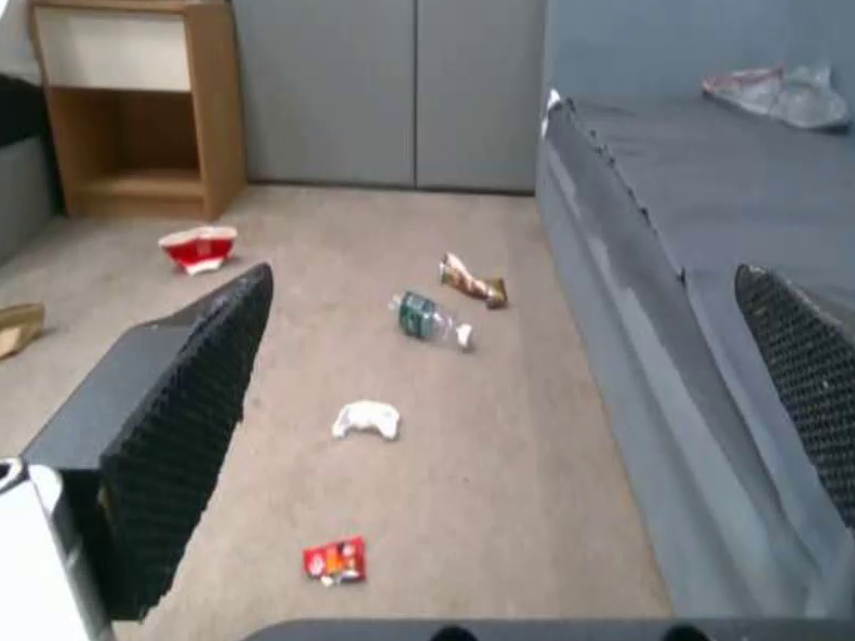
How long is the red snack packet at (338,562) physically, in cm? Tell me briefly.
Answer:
From one end to the other, the red snack packet at (338,562) is roughly 7.3 cm.
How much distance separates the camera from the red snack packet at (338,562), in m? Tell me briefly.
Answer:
The range from the camera to the red snack packet at (338,562) is 0.644 m.
